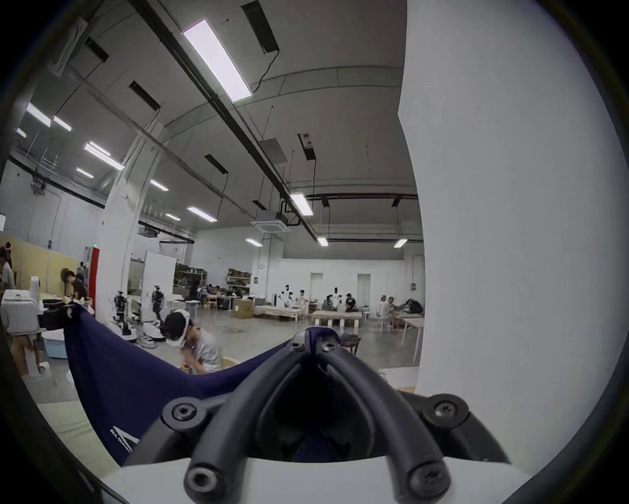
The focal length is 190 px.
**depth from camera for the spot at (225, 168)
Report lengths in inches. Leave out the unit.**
228.2

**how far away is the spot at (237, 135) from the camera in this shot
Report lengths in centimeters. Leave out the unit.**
235.5

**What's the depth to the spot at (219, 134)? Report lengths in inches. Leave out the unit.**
162.4

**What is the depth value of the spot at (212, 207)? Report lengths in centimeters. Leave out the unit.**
859.7

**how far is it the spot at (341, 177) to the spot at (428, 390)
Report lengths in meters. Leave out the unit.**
6.531

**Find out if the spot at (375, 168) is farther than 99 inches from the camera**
Yes.

